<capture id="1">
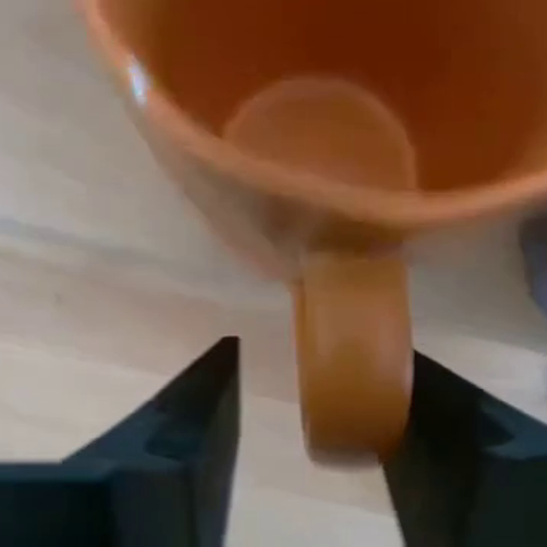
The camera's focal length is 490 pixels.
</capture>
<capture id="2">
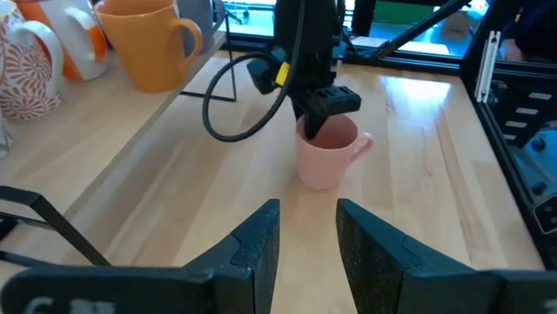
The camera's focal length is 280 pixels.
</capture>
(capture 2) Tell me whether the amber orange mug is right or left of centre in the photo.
left
